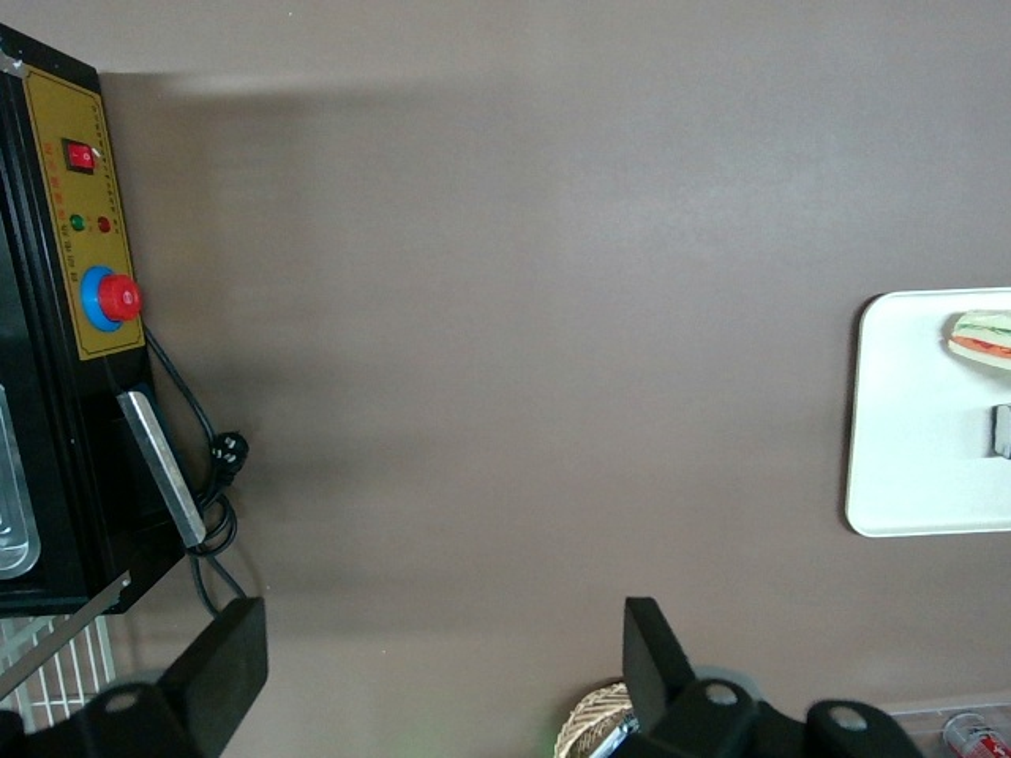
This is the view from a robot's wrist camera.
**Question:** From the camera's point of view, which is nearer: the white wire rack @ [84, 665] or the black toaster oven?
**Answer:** The black toaster oven is the nearer one.

